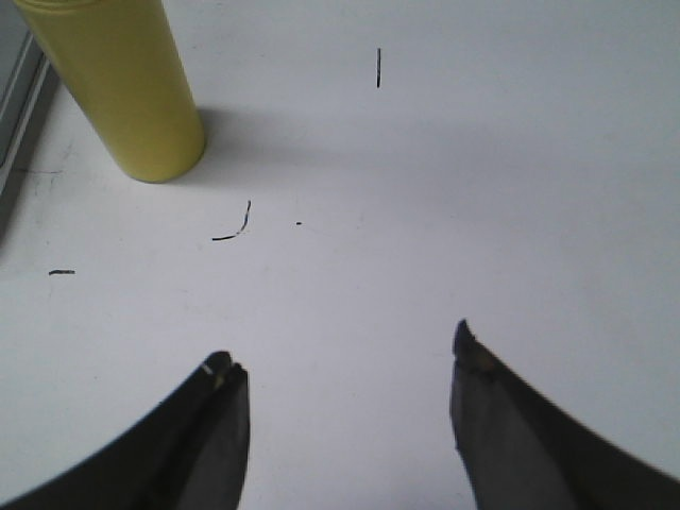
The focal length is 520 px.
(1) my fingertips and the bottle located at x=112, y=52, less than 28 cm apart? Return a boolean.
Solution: True
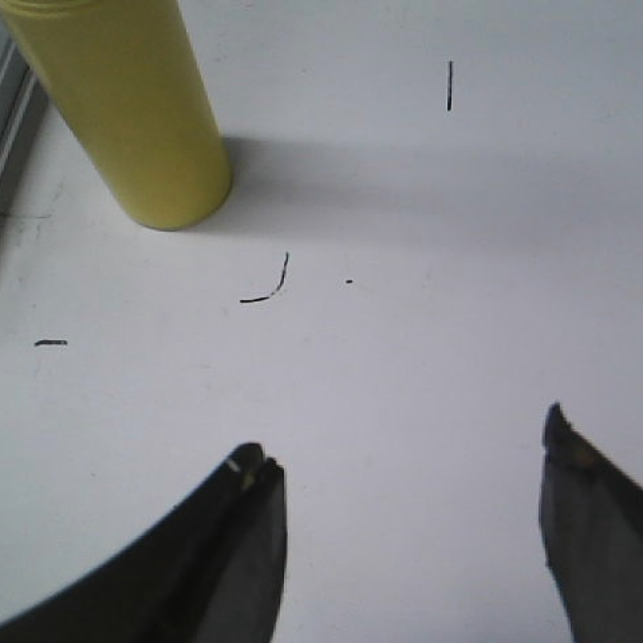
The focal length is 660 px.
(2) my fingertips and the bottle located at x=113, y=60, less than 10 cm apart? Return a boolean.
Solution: False
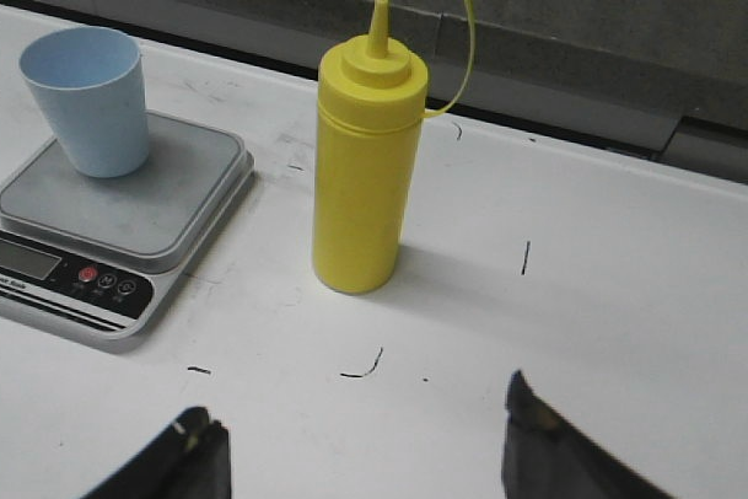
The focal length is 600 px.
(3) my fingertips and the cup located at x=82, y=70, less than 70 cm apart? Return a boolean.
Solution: True
